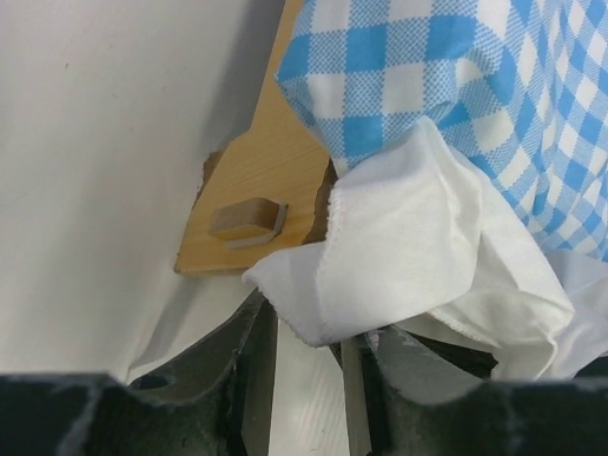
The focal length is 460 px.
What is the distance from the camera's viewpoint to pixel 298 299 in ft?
0.343

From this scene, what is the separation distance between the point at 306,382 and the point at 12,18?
22.3 cm

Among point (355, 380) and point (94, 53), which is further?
point (94, 53)

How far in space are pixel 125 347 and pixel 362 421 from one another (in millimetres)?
153

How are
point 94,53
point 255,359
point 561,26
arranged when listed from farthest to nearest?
point 94,53, point 561,26, point 255,359

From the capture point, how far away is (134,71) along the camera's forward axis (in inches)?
8.71

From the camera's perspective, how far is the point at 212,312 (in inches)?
9.06

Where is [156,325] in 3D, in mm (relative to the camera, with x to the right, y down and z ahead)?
(-68, 45, 213)

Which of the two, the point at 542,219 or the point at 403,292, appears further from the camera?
the point at 542,219

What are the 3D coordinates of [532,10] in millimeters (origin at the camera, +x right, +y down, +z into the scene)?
(58, -56, 115)

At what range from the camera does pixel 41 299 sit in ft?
0.617

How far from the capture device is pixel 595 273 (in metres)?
0.180

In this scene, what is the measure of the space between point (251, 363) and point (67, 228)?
0.147 metres

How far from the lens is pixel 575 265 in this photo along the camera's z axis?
0.179 metres

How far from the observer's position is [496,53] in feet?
0.340

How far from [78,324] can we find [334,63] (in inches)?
6.07

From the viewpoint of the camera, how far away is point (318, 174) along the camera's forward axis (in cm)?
14.3

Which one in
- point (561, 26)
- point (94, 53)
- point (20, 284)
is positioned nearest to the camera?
point (561, 26)

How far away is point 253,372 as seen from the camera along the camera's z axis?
85 mm

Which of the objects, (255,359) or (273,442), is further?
(273,442)

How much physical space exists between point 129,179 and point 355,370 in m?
0.160

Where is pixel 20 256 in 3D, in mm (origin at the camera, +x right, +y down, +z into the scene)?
(-114, 11, 185)

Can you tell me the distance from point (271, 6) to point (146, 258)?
0.543ft
